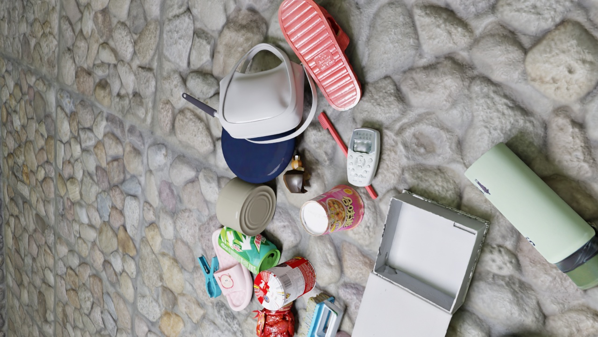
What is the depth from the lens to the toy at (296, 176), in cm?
94.0
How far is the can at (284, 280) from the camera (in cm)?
96.0
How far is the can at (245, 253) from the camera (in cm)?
104.7
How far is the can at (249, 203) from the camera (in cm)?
100.1
